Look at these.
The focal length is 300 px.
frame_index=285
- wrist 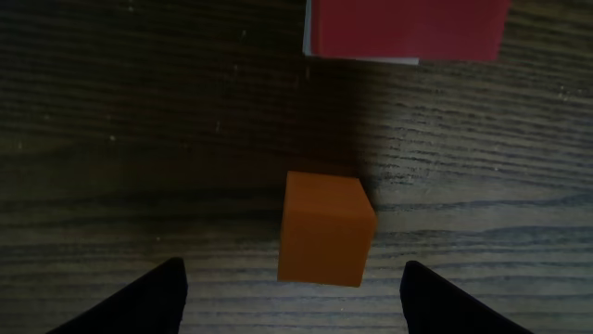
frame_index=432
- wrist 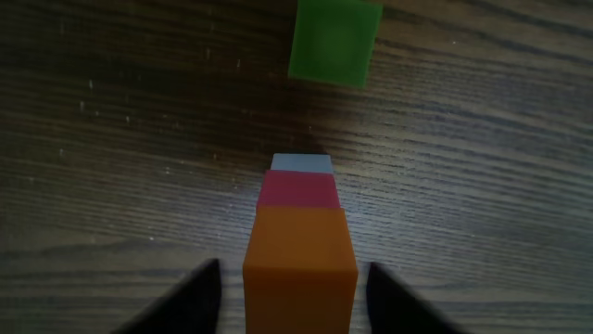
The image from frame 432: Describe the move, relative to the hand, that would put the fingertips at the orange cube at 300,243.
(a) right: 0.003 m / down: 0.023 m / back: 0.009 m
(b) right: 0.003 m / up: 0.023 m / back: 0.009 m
b
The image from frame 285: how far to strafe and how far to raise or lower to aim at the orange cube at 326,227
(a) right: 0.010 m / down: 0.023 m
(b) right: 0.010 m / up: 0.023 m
b
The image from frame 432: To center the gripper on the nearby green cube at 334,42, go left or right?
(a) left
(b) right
b
